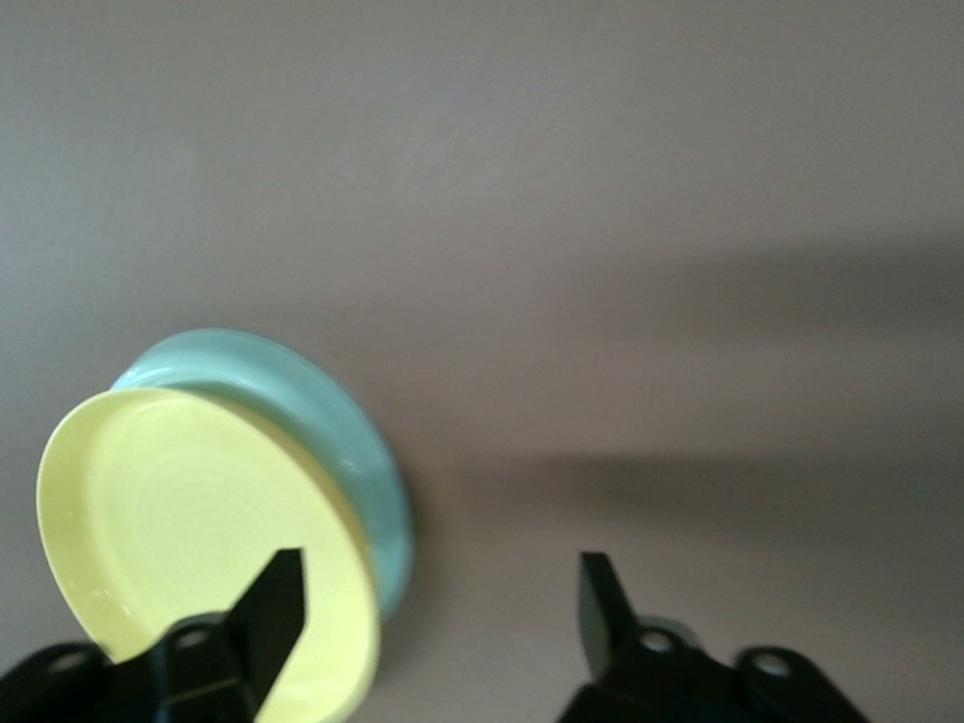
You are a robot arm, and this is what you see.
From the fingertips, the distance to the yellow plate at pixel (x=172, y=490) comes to 19 cm.
